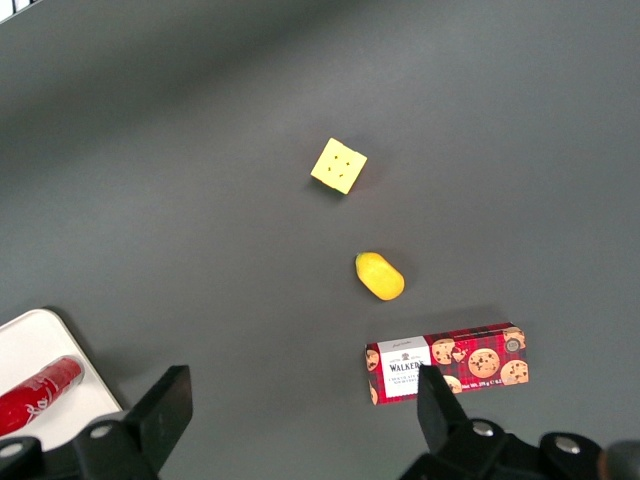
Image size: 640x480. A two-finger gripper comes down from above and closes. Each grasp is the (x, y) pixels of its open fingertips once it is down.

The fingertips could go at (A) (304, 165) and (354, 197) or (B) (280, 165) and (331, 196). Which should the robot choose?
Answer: A

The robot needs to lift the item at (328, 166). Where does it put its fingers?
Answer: [[314, 154], [360, 181]]

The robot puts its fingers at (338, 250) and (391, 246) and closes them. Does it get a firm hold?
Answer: No

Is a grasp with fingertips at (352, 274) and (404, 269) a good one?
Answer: Yes

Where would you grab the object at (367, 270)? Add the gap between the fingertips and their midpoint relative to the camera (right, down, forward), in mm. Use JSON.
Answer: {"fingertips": [[363, 290], [392, 257]], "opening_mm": 67, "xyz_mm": [80, 51, 586]}

